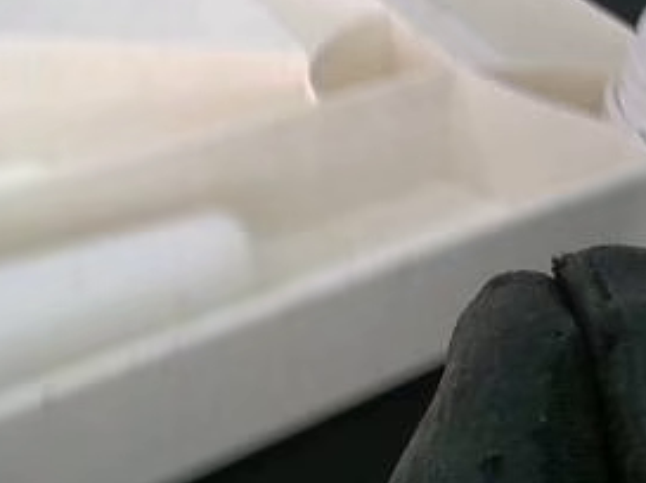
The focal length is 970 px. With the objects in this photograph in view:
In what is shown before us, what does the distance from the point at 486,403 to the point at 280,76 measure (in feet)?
0.587

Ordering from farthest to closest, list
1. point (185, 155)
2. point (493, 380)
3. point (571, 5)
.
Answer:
point (571, 5) → point (185, 155) → point (493, 380)

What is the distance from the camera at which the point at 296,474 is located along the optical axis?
7.70 inches

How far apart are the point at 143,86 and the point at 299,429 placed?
94mm

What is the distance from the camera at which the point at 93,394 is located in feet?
0.531

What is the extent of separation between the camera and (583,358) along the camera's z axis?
7.4 centimetres

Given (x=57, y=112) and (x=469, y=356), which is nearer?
(x=469, y=356)

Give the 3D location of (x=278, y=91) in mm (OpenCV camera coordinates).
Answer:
(-10, -37, 239)

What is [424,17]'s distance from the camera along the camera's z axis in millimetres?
318

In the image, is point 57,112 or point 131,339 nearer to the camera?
point 131,339

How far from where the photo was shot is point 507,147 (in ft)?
0.762

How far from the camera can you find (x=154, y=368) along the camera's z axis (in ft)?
0.544

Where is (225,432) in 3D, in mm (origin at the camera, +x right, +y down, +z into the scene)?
(-17, 35, 185)

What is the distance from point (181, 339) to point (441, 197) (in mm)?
101

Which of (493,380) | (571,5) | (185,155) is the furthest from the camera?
(571,5)

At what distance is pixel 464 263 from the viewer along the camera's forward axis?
0.624ft

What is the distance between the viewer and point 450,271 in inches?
7.43

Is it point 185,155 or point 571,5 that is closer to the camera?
point 185,155

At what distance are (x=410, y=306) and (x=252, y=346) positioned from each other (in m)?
0.033

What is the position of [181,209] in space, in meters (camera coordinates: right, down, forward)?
(-0.030, -0.007, 0.218)

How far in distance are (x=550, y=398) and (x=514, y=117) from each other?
0.165m

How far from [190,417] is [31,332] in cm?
3.0

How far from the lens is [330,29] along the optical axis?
284 millimetres
